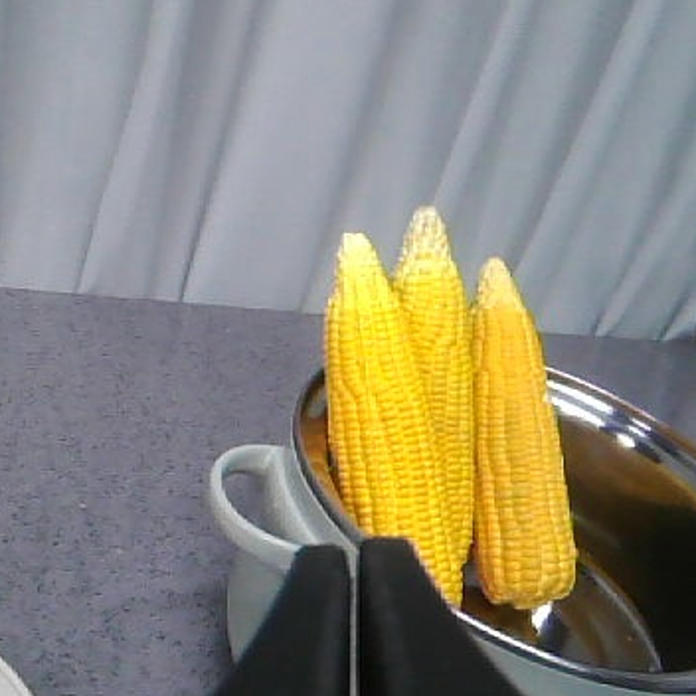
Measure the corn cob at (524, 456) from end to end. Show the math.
Actual size ≈ 15.5 cm
Opposite edges: (523, 301), (526, 607)
Apparent size = √((526 − 523)² + (607 − 301)²) = 306 px
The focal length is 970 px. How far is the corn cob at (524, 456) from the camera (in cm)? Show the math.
Distance = focal length × actual size ÷ apparent size = 970 × 15.5 ÷ 306 = 49.1 cm
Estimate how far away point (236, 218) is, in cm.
76.9
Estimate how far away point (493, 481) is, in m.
0.476
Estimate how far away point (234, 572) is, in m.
0.445
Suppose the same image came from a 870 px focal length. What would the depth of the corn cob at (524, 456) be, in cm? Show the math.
Distance = focal length × actual size ÷ apparent size = 870 × 15.5 ÷ 306 = 44.1 cm
